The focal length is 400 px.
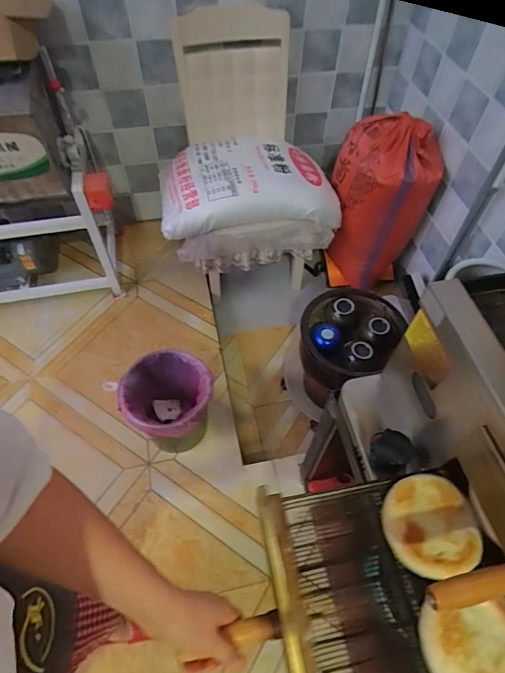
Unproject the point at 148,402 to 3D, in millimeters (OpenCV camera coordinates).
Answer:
(-327, 207, 1269)

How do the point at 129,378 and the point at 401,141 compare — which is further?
the point at 401,141

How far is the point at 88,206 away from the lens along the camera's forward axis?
131.6cm

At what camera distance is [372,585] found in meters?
0.507

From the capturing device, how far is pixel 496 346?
50.3 cm

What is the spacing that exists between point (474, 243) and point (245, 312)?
90.0 centimetres

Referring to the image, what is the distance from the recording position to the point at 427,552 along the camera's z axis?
51.4 centimetres

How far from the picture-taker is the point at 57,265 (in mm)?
1784

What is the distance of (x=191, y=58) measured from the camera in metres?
1.343

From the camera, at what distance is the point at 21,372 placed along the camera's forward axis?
57.93 inches

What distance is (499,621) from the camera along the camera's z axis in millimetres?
472

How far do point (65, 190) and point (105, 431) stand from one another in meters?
0.780

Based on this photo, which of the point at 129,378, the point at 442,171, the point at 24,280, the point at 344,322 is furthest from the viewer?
the point at 24,280

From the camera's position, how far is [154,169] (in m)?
1.612

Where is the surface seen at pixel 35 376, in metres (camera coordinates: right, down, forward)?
(-0.781, 0.145, 1.454)

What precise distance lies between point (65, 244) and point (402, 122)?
139.2 cm

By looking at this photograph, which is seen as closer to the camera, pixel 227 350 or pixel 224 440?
pixel 224 440

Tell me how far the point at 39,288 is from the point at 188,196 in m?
0.701

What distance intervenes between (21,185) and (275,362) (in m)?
1.031

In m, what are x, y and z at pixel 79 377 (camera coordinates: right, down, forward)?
(-0.622, 0.148, 1.451)

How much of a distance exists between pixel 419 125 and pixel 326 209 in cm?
39.4

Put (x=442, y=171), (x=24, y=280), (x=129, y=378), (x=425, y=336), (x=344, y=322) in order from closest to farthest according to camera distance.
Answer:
(x=425, y=336) < (x=129, y=378) < (x=344, y=322) < (x=442, y=171) < (x=24, y=280)

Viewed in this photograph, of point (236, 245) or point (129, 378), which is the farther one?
point (236, 245)
